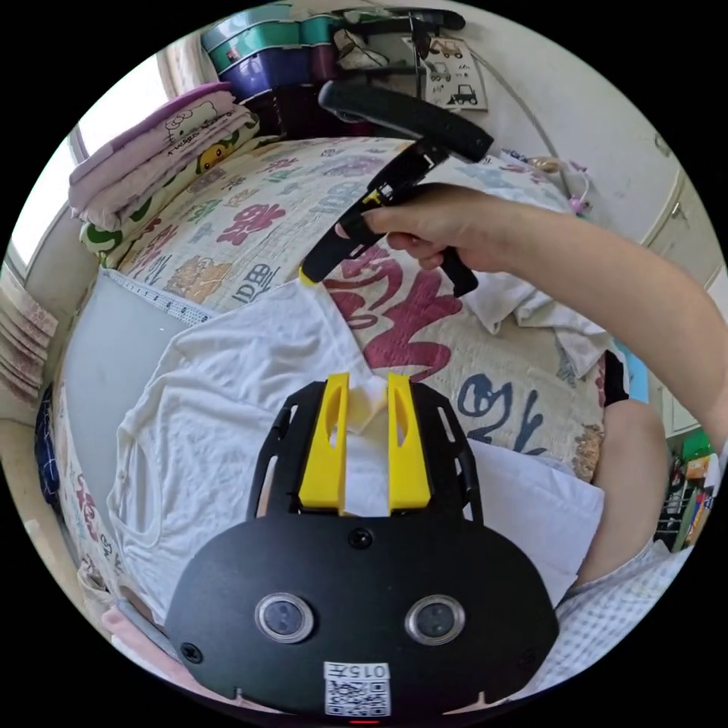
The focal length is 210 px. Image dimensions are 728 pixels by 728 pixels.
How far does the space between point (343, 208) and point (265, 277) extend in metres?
0.195

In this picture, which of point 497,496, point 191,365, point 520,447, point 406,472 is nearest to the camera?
point 406,472

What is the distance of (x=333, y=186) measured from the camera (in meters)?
0.355

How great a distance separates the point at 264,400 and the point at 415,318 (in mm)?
183

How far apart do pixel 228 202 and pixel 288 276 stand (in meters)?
0.413

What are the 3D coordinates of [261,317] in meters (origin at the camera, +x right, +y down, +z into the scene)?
(-0.132, -0.068, 0.246)

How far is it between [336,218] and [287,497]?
39.2 cm

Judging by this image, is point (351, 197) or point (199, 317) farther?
point (351, 197)

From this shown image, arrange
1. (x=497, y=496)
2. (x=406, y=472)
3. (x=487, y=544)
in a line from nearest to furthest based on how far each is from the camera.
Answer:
(x=487, y=544), (x=406, y=472), (x=497, y=496)

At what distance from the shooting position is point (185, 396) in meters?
0.199

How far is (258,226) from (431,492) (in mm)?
465

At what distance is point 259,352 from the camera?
8.73 inches

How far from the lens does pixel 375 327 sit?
0.233 m

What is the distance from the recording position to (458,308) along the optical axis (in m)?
0.236

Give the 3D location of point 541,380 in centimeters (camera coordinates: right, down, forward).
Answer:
(20.9, 1.1, 20.3)

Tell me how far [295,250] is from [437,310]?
227 millimetres

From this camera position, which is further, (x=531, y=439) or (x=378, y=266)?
(x=378, y=266)

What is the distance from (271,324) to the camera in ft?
0.793

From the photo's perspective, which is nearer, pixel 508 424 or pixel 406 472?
pixel 406 472

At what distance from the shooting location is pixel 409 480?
0.067 metres

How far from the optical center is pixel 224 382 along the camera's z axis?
0.202 m

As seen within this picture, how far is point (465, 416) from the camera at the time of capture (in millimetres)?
197

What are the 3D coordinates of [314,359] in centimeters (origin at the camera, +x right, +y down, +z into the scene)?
(-5.5, -1.2, 22.4)
